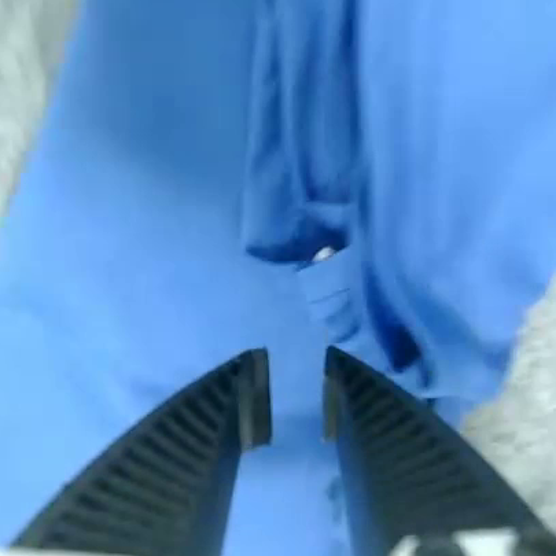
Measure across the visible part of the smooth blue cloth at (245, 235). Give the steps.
Real size ≈ 13.5 cm
Edges: (29, 157), (513, 333)
Size in pixels = √((513 − 29)² + (333 − 157)²) = 515 px
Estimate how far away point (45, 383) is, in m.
0.189
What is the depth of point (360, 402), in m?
0.115
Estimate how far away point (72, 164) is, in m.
0.164
